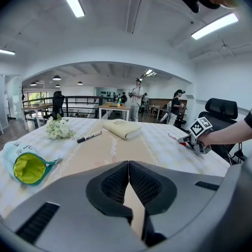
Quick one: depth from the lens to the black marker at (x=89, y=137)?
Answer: Around 14.1 inches
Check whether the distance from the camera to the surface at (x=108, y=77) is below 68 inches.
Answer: No
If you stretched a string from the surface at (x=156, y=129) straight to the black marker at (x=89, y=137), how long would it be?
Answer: Around 19.6 inches
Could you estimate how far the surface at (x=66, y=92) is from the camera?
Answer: Around 161.0 inches
